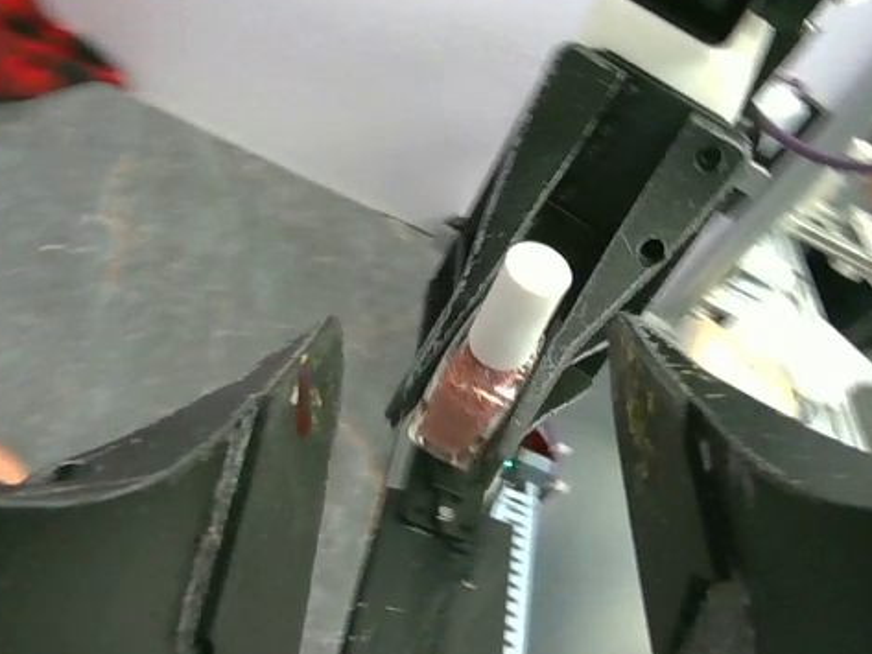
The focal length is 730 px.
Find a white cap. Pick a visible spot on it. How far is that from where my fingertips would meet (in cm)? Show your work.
Where the fingertips would meet: pixel (476, 332), depth ≈ 14.9 cm
White cap: pixel (533, 280), depth ≈ 15.6 cm
Ahead = object depth − fingertip depth = 15.6 − 14.9 = 0.7 cm
Right of the fingertips ≈ 1.2 cm
Down from the fingertips ≈ -1.0 cm
Distance = √(ahead² + right² + down²) = √(0.7² + 1.2² + (-1.0)²) = 1.7 cm
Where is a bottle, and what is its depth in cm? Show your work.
Position in the image: (471, 391)
Edges: (465, 336), (529, 373)
Size in the image = √((529 − 465)² + (373 − 336)²) = 74 px
True size ≈ 1.8 cm
Distance from the camera = focal length × true size / size in the image = 730 × 1.8 / 74 = 17.8 cm
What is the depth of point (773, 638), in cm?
6.9
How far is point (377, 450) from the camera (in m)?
0.590
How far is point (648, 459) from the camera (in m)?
0.112
